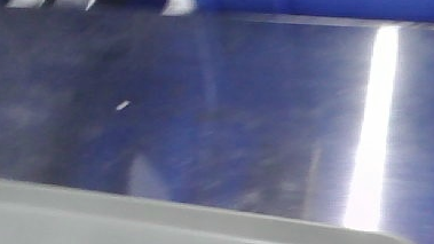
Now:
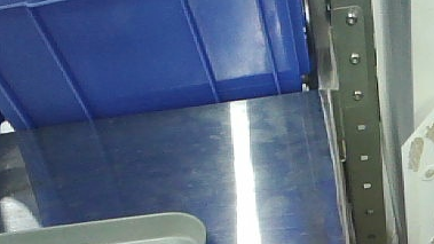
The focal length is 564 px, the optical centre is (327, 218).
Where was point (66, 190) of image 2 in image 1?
[259, 126]
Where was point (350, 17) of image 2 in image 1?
out of view
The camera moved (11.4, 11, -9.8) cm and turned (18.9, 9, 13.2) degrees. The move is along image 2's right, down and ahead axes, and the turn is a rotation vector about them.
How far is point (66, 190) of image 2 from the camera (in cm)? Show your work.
Match in image 1: (259, 126)
Lens distortion: small
Corrected for the turn = (259, 126) rotated by (-18.9, -9, -13.2) degrees = (168, 342)
Disparity in y = 342 - 190 = 152 px
Pixels from centre = 342 - 218 = 124 px
Depth = (focal length × move down - pixels from centre × move ahead) / disparity = (564 × 11 - 124 × (-9.8)) / 152 = (6204 - (-1215.2)) / 152 = 7419.2 / 152 = 48.8 cm
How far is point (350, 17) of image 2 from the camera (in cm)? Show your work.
Match in image 1: out of view, so can't triangulate
Depth ≈ 68.8 cm
